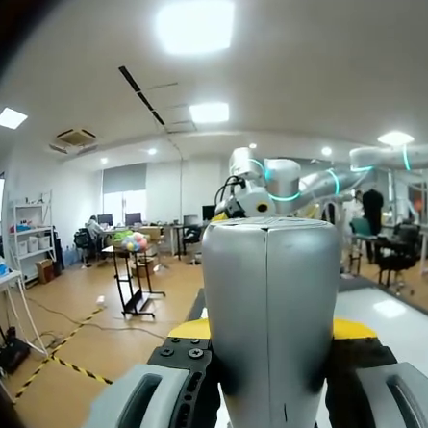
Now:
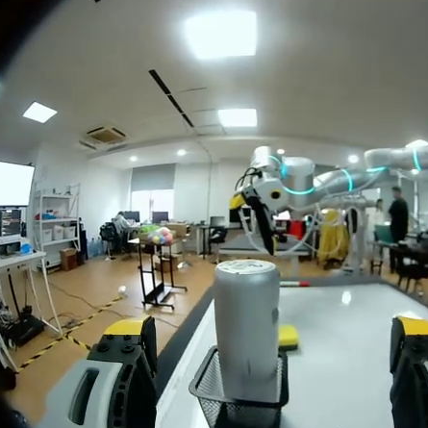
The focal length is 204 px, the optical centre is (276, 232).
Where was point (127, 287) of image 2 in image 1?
[105, 297]
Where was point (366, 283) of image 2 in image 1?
[353, 288]
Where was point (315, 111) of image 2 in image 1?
[289, 104]
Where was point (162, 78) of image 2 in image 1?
[132, 75]
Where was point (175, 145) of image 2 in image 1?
[146, 144]
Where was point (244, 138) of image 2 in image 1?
[216, 133]
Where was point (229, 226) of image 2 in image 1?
[203, 224]
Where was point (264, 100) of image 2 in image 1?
[236, 94]
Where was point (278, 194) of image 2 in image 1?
[265, 207]
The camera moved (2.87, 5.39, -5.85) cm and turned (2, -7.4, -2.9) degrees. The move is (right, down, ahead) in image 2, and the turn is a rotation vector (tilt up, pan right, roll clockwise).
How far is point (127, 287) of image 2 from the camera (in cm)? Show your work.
Same point in image 1: (105, 297)
Lens distortion: too large to triangulate
Depth ≈ 226.9 cm
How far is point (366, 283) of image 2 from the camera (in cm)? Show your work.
Same point in image 1: (353, 288)
Lens distortion: too large to triangulate
Depth ≈ 69.8 cm
